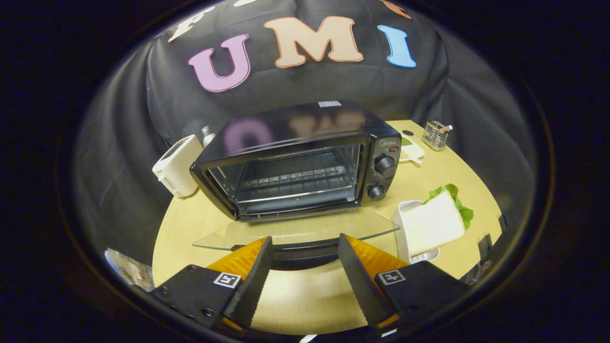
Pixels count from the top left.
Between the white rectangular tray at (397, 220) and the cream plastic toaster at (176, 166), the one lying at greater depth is the cream plastic toaster.
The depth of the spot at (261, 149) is twenty-one centimetres.
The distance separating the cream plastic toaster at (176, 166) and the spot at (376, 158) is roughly fifty-four centimetres.
